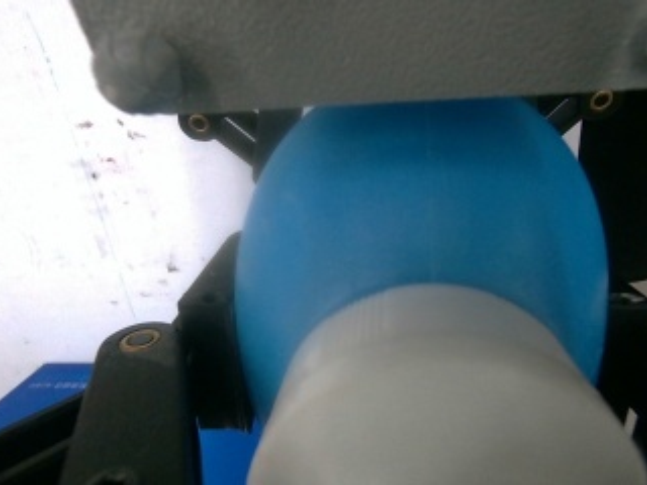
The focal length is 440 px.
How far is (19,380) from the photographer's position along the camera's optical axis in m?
0.374

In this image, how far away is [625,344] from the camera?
0.085 metres

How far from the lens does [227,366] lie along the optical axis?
0.310 feet

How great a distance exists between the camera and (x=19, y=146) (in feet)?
0.947

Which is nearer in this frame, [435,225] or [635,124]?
[435,225]

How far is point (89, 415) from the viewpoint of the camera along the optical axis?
69 millimetres

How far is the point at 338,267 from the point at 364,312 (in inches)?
0.47

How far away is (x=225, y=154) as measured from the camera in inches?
10.59

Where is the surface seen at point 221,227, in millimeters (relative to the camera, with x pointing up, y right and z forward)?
(10, -65, 289)

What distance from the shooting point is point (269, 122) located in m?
0.111

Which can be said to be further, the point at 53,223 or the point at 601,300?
the point at 53,223

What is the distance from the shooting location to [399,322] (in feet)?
0.213

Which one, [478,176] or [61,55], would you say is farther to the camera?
[61,55]

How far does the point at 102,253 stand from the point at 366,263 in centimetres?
28.3

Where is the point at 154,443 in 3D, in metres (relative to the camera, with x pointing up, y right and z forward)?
(-0.028, -0.024, 0.063)

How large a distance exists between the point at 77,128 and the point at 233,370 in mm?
245

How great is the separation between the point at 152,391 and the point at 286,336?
0.079ft
